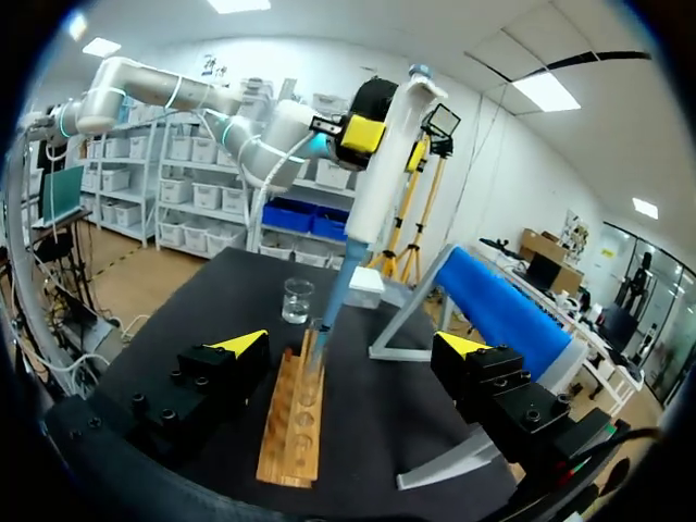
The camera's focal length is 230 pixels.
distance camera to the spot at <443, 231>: 252.9 centimeters
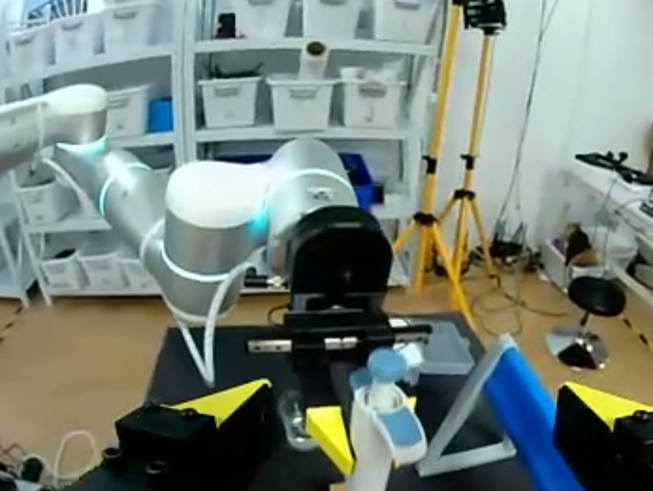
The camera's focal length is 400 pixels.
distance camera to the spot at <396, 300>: 221.7 centimeters
